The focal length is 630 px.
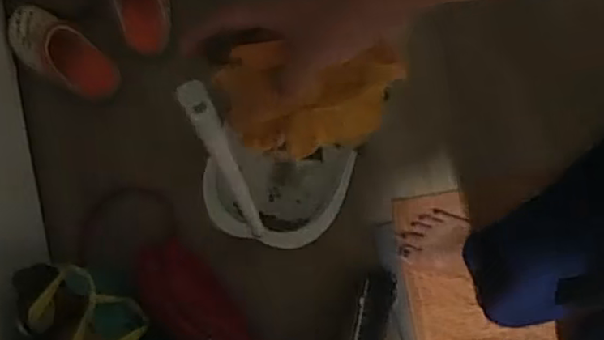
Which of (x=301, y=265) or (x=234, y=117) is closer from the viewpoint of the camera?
(x=234, y=117)

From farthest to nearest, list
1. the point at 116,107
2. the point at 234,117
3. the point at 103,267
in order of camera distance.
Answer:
the point at 116,107 > the point at 103,267 > the point at 234,117

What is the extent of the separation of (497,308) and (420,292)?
156mm

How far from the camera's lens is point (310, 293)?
1130 mm

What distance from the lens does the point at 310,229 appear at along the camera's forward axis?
1.090 m

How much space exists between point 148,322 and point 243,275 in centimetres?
17.9

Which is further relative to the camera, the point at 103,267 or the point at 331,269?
the point at 331,269

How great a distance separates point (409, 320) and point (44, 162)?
2.371 ft

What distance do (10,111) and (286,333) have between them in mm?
643

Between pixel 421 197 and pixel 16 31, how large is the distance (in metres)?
0.835

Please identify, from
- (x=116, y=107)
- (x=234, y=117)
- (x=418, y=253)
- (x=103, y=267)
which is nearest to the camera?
(x=234, y=117)

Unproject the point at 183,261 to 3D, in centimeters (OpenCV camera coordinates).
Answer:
(-19.7, 15.3, 105.4)

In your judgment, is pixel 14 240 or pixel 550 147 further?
pixel 550 147

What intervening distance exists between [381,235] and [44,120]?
0.667 m

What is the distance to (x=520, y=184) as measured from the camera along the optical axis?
1.173 m

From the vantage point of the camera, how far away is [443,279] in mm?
1125

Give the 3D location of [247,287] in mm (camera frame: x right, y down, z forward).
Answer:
(-94, 204, 1092)

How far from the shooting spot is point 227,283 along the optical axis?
1078mm

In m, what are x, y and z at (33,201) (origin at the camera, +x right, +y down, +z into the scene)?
(-0.452, 0.053, 1.067)

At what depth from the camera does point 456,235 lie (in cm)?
110.6

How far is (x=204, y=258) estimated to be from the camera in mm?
1076

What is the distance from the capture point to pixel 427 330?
3.669ft

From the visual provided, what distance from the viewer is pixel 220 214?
1.051 m
